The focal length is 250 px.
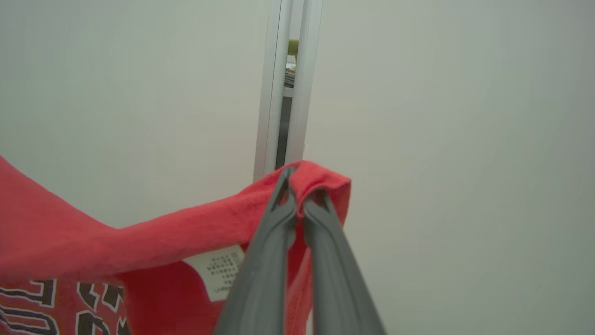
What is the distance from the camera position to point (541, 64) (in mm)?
347

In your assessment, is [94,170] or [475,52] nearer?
[475,52]

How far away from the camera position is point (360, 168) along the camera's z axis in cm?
42.7

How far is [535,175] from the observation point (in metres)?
0.37

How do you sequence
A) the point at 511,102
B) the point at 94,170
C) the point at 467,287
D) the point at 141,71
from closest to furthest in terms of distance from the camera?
the point at 511,102 < the point at 467,287 < the point at 141,71 < the point at 94,170

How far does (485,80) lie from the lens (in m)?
0.37

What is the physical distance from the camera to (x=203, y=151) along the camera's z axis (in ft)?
1.56

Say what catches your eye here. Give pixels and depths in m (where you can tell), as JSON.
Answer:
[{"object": "small white label", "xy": [217, 269]}, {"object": "white vertical frame post", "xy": [277, 83], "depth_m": 0.432}]

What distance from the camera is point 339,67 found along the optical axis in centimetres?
41.0

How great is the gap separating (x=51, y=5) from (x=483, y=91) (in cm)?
83.3

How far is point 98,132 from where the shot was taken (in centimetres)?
51.7

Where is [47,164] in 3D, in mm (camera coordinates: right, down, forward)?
(-584, -8, 561)

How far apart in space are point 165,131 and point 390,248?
48.6 centimetres

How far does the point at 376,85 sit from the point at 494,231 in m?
0.32

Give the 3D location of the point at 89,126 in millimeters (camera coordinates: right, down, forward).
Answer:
(-441, -87, 520)

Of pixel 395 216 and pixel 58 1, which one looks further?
pixel 58 1

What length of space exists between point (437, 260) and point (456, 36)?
0.37m

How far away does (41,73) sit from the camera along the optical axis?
526mm
